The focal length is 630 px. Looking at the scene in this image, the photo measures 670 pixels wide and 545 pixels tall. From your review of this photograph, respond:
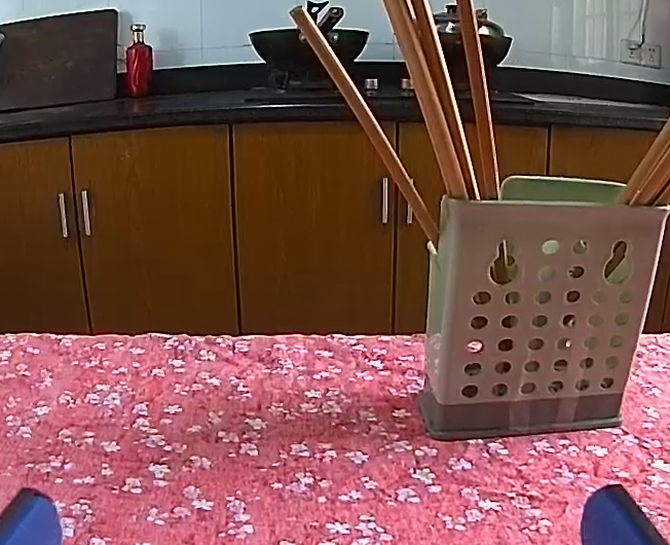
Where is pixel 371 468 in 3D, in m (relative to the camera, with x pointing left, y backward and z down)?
(-0.020, -0.329, 0.105)

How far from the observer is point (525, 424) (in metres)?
0.36

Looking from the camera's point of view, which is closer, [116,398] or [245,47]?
[116,398]

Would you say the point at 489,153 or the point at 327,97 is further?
the point at 327,97

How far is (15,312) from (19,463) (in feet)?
4.26

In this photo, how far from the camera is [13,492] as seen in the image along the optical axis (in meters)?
0.29

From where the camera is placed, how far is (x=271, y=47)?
154.2 centimetres

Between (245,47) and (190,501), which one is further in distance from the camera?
(245,47)

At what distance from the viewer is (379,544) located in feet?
0.89

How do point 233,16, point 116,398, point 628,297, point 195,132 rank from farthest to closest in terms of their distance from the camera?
point 233,16, point 195,132, point 116,398, point 628,297

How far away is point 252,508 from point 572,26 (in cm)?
203.9

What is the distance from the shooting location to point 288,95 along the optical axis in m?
1.51

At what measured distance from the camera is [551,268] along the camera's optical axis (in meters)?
0.33

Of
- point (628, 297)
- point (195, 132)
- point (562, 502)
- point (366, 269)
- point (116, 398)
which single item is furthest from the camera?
point (366, 269)

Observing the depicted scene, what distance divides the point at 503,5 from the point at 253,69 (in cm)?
82.4

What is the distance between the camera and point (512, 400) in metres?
0.35

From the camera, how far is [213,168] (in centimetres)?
140.1

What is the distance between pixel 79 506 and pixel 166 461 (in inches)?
2.32

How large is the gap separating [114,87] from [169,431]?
5.490 ft

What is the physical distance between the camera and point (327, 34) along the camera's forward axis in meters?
1.45

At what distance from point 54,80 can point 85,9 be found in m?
0.25

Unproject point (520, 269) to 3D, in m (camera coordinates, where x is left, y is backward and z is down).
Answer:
(-0.097, -0.323, -0.002)

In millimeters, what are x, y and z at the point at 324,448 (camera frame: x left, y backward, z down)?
(6, -346, 99)
